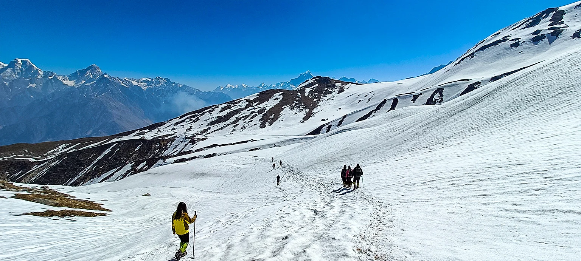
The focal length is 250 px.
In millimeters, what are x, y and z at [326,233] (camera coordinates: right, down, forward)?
(1274, 3642, 8688)

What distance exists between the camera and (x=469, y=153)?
17.2 m

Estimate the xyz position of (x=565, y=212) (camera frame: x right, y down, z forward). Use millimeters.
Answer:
(7626, 2288, 6836)

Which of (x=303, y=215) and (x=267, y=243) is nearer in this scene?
(x=267, y=243)

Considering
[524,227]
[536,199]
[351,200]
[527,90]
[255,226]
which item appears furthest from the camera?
[527,90]

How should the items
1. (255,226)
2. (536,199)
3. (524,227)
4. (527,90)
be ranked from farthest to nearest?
(527,90) > (255,226) > (536,199) > (524,227)

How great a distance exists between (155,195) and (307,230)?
3518 centimetres

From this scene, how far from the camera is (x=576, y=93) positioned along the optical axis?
65.8 feet

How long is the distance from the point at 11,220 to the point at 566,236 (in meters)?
28.3

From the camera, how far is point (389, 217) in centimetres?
989

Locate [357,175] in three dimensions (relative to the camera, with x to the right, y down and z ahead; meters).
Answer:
(4.62, 3.09, 17.06)

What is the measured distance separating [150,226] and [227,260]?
13562mm

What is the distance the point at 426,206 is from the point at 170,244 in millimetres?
11370

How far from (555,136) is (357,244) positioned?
47.6 ft

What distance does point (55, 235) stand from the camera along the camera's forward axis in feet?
49.2

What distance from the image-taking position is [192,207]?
2527 centimetres

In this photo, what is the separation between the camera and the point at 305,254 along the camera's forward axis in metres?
7.20

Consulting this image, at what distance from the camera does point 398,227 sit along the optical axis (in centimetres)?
865

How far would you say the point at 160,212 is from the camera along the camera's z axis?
2408 centimetres

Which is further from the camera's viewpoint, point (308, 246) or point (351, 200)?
point (351, 200)

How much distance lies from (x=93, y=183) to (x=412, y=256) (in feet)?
315

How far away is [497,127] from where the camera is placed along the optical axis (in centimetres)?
2134

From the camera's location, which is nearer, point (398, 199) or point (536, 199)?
point (536, 199)
